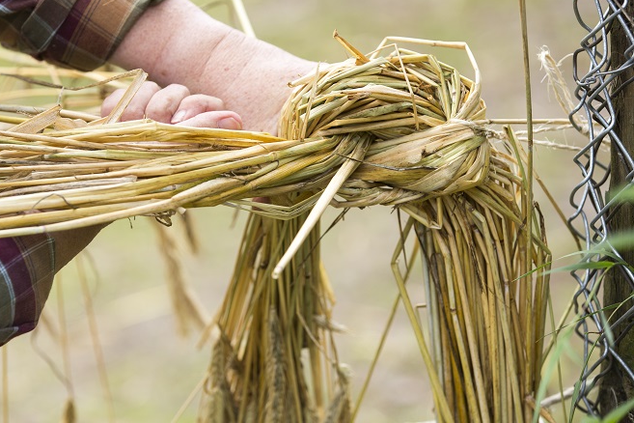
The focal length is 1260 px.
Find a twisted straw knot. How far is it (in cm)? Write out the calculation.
Pixel: (395, 126)
Endpoints: (289, 103), (491, 150)
Size in pixels = sqrt((491 - 289)^2 + (150 - 103)^2) = 207 px
True size ≈ 15.3 cm
Depth = focal length * true size / size in pixels = 1260 * 15.3 / 207 = 93.1 cm
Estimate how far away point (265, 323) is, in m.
1.132
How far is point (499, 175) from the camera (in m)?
0.962
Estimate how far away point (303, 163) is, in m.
0.924
